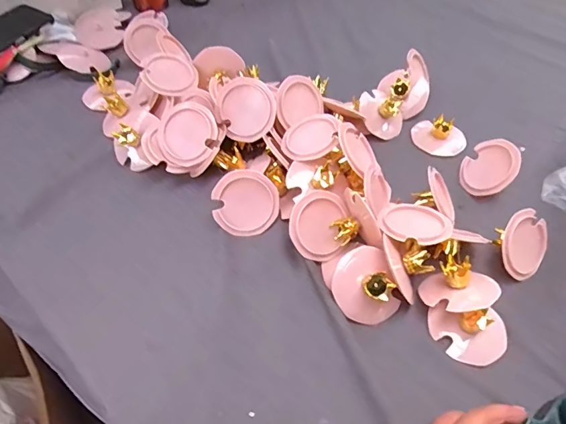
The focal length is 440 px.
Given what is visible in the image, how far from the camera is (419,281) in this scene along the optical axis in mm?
472

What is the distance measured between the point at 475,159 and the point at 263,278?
331 millimetres

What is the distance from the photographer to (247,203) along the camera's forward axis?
0.503 m

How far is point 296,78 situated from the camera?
1.822ft

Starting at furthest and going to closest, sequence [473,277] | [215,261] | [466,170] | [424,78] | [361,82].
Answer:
[361,82] → [424,78] → [466,170] → [215,261] → [473,277]

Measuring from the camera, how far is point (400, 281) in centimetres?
44.2

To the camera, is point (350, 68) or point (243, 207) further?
point (350, 68)

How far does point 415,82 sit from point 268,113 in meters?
0.282

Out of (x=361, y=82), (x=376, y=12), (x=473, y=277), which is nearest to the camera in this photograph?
(x=473, y=277)

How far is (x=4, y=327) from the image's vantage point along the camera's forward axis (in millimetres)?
807

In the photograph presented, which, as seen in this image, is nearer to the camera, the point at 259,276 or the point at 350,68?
the point at 259,276

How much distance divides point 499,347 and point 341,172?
0.825 ft

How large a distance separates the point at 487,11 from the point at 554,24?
0.435ft

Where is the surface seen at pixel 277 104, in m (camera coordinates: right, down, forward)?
(-0.006, -0.135, 0.550)

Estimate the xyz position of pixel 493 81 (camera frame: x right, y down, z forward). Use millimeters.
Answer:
(370, -230, 774)

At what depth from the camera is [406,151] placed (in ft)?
2.036

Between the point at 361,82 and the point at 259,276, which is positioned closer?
the point at 259,276

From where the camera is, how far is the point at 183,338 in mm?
459

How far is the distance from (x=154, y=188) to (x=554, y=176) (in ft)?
1.752

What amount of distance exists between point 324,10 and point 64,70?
0.494 meters

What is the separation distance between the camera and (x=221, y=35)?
730 millimetres

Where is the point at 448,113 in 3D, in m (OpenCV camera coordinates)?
(0.269, -0.160, 0.712)

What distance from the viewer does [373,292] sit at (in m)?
0.430
